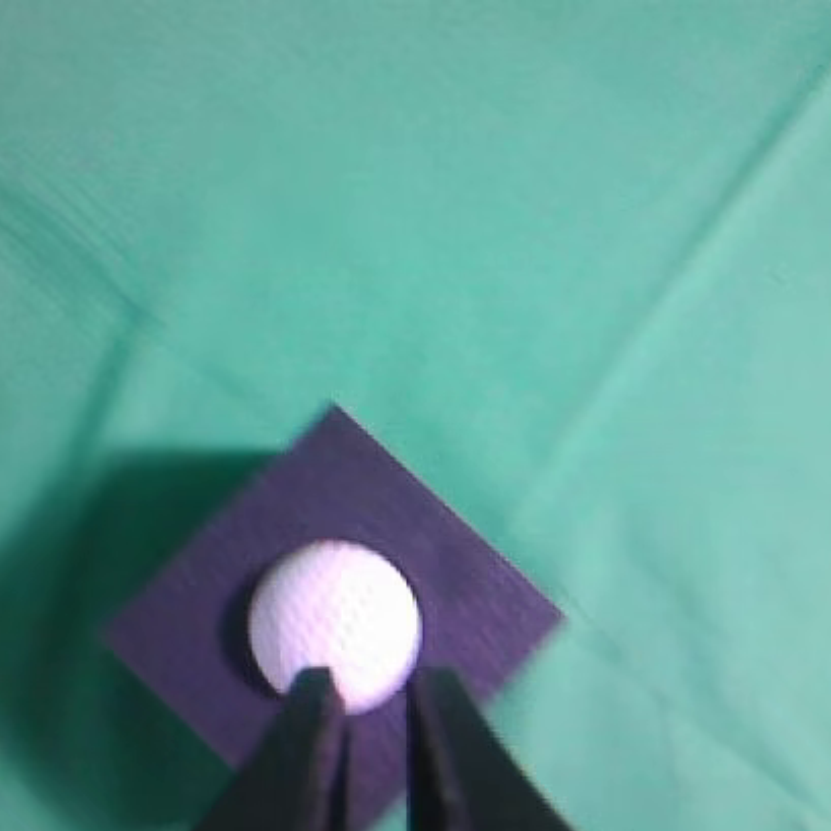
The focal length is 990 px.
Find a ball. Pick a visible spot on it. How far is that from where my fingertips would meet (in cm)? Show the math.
Where the fingertips would meet: pixel (368, 659), depth ≈ 12.1 cm
Ball: pixel (336, 618), depth ≈ 22.6 cm
Forward = object depth − fingertip depth = 22.6 − 12.1 = 10.5 cm
Right of the fingertips ≈ -0.8 cm
Down from the fingertips ≈ 1.3 cm
Distance = √(forward² + right² + down²) = √(10.5² + (-0.8)² + 1.3²) = 10.6 cm
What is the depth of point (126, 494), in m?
0.327
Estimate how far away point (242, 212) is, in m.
0.345
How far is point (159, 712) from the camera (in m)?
0.315
